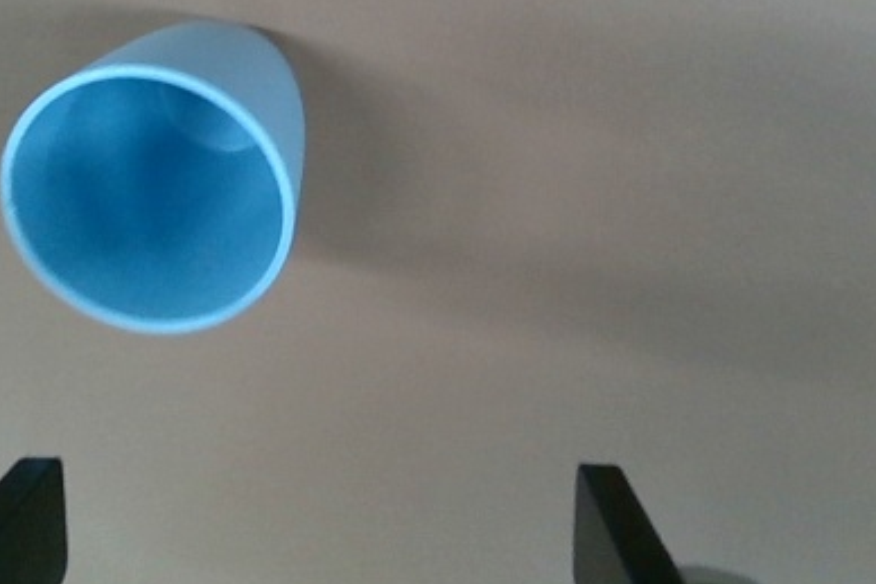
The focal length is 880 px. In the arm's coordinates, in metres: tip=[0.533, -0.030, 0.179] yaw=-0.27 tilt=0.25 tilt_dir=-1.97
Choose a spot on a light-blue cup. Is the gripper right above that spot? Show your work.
Light-blue cup: pixel (150, 172)
Where the gripper would land: (366, 152)
Error right in the picture ≈ -0.077 m
Error up in the picture ≈ 0.001 m
Picture right, in the arm's axes = (cos(yaw), sin(yaw)) = (cos(-0.27), sin(-0.27)) = (0.964, -0.267)
Picture up, in the arm's axes = (-sin(yaw), cos(yaw)) = (0.267, 0.964)
Move = error right * picture right + error up * picture up = -0.077 * (0.964, -0.267) + 0.001 * (0.267, 0.964) = (-0.074, 0.022) m
New position = tip + move = (0.533, -0.030) + (-0.074, 0.022) = (0.459, -0.008) m
Distance to move = sqrt((-0.074)^2 + 0.022^2) = 0.077 m
Lined up (within 0.02 m)? 0.077 >= 0.02, so no
